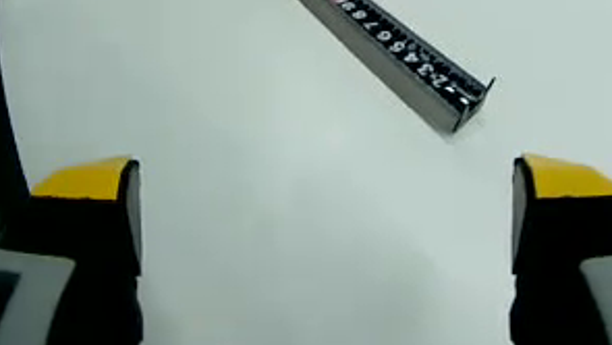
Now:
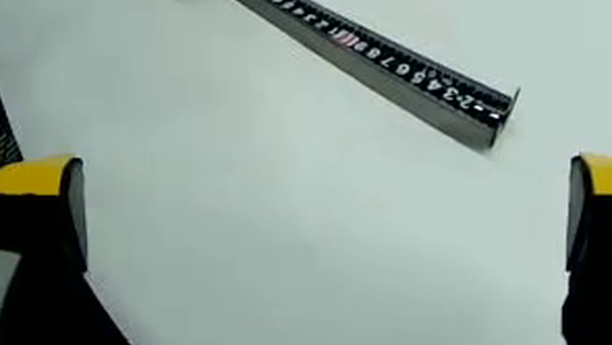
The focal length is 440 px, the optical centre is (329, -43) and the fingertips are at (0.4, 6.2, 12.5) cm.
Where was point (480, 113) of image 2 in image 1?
[451, 95]
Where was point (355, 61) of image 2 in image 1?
[339, 18]
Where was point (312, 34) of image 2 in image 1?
out of view
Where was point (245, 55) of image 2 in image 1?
out of view
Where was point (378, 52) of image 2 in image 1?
[364, 15]
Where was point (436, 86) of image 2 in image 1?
[413, 59]
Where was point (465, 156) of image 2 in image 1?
[428, 136]
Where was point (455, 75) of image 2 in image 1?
[434, 53]
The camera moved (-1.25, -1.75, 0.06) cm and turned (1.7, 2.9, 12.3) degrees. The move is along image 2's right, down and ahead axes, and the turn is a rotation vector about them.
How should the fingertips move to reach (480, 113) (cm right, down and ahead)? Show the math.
Match in image 1: (451, 95)
Lens distortion: too large to triangulate
Depth by eye ≈ 19.5 cm
Right of the camera ≈ 7.3 cm
Down from the camera ≈ 7.6 cm
Offset = (right, down, depth) - fingertips = (7.3, 7.6, 19.5) - (0.4, 6.2, 12.5) = (6.9, 1.4, 7.0) cm
Between the fingers? no
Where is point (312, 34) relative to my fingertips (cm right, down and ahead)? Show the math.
Match in image 1: out of view, so can't triangulate
Depth by eye ≈ 25.9 cm
Right of the camera = (x - centre x) · depth / focal length = (312 - 329) · 25.9 / 440 = -1.0 cm
Down from the camera = (y - centre y) · depth / focal length = (34 - (-43)) · 25.9 / 440 = 4.5 cm
Offset = (right, down, depth) - fingertips = (-1.0, 4.5, 25.9) - (0.4, 6.2, 12.5) = (-1.4, -1.7, 13.4) cm
Between the fingers? no
